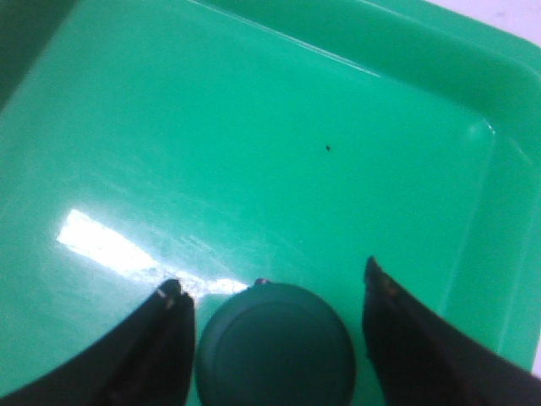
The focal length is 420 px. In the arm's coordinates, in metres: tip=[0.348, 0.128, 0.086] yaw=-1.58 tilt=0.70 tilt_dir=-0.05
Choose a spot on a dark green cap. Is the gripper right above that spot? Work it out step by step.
Dark green cap: at (275, 347)
Going straight down, the gripper lands at: (278, 307)
Error right in the picture: about -0.002 m
Error up in the picture: about -0.010 m
Picture right, in the arm's axes = (cos(yaw), sin(yaw)) = (cos(-1.58), sin(-1.58)) = (-0.009, -1.000)
Picture up, in the arm's axes = (-sin(yaw), cos(yaw)) = (1.000, -0.009)
Move = error right * picture right + error up * picture up = -0.002 * (-0.009, -1.000) + (-0.010) * (1.000, -0.009) = (-0.010, 0.002) m
Goal = tip + move = (0.348, 0.128) + (-0.010, 0.002) = (0.338, 0.130) m
Distance to move = sqrt((-0.010)^2 + 0.002^2) = 0.010 m
Lined up (within 0.02 m)? 0.010 < 0.02, so yes
